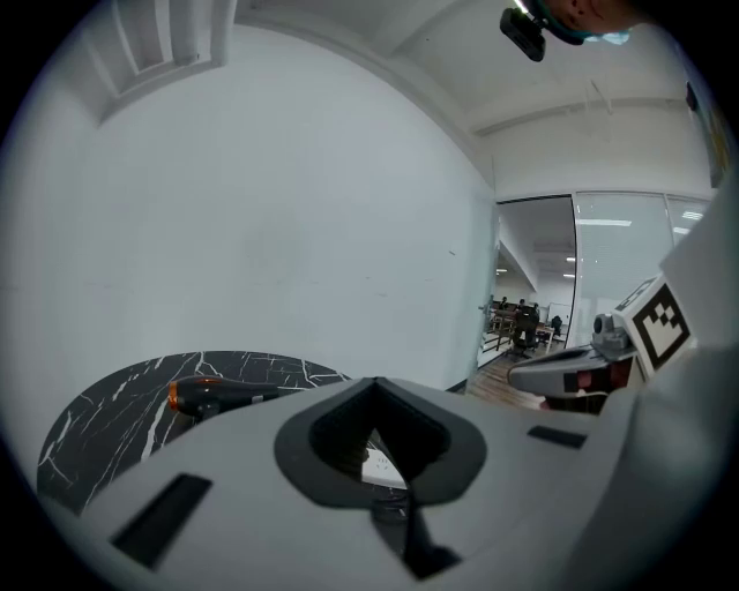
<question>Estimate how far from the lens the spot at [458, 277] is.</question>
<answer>approx. 134.7 centimetres</answer>
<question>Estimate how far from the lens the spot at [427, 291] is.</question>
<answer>approx. 113.4 centimetres</answer>
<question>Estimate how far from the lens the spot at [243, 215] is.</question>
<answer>approx. 50.8 centimetres</answer>
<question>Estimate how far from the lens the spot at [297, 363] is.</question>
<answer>approx. 56.6 centimetres</answer>
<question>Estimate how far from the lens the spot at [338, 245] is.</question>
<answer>approx. 74.3 centimetres</answer>
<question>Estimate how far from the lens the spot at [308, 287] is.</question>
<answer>approx. 69.1 centimetres</answer>
